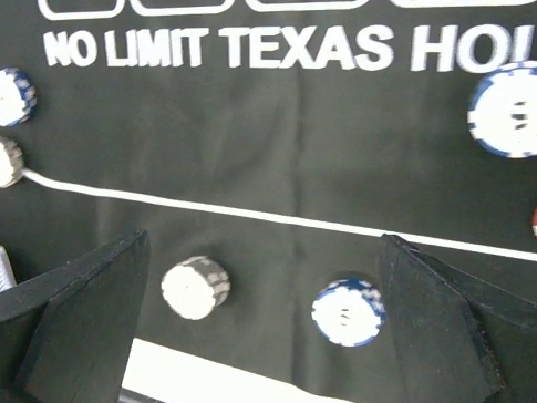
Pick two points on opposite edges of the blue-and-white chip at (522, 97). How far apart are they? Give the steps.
Actual span ≈ 4.2 cm
Endpoints: (522, 62), (522, 157)
Span in pixels = 157 - 62 = 95 px
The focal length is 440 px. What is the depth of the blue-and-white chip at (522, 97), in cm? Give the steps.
Depth = focal length * actual span / span in pixels = 440 * 4.2 / 95 = 19.5 cm
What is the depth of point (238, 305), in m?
0.313
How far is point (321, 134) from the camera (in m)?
0.252
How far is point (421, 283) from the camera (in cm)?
10.7
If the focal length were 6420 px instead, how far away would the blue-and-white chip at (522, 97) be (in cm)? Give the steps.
Depth = focal length * actual span / span in pixels = 6420 * 4.2 / 95 = 283.8 cm
